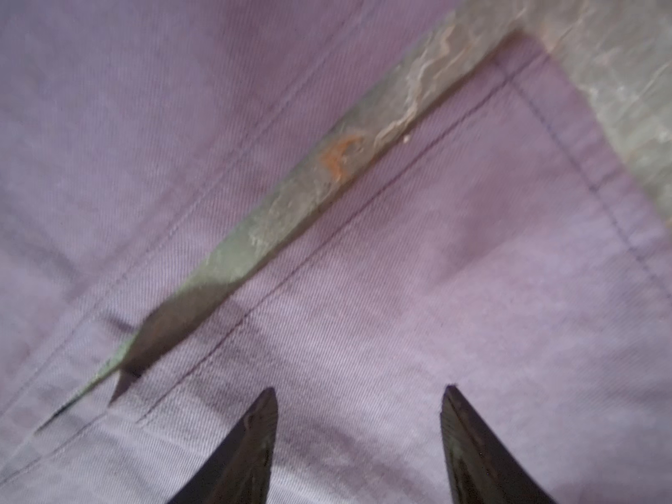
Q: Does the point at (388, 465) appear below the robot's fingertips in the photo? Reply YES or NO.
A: YES.
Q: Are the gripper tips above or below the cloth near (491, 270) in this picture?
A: Below.
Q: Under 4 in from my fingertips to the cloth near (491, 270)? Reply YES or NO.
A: YES.
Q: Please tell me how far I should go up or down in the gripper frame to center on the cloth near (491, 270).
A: 1.0 in up.
